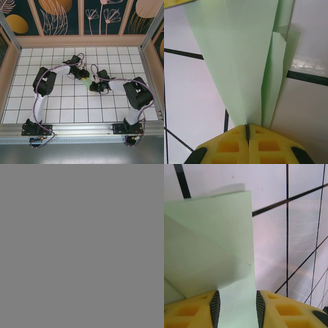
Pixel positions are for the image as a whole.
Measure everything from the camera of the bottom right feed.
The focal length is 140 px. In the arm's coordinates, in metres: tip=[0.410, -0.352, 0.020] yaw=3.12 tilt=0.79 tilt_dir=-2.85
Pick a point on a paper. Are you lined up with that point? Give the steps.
Paper: pixel (205, 249)
Going straight down, the gripper lands at: (227, 289)
Gap right in the image ≈ -0.018 m
Gap up in the image ≈ 0.035 m
Image right, in the arm's axes = (cos(yaw), sin(yaw)) = (cos(3.12), sin(3.12)) = (-1.000, 0.022)
Image up, in the arm's axes = (-sin(yaw), cos(yaw)) = (-0.022, -1.000)
Move = gap right × image right + gap up × image up = -0.018 × (-1.000, 0.022) + 0.035 × (-0.022, -1.000) = (0.017, -0.035) m
Target = tip + move = (0.410, -0.352) + (0.017, -0.035) = (0.427, -0.387) m
Length of the move = √(0.017² + (-0.035)²) = 0.039 m
Lined up (within 0.02 m)? 0.039 ≥ 0.02, so no
